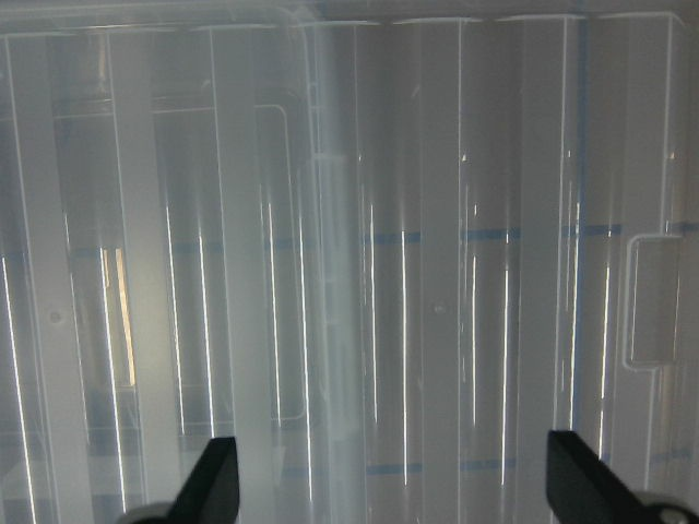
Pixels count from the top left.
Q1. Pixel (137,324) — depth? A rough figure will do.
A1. 19 in.

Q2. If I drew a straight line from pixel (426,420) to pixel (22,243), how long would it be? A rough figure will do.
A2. 17 in.

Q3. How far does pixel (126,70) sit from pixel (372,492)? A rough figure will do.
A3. 19 in.

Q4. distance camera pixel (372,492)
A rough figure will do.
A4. 21 in.

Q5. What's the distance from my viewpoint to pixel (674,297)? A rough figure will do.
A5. 20 in.

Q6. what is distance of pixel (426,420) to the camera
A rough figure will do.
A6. 20 in.

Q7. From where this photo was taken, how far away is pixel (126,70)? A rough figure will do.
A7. 18 in.

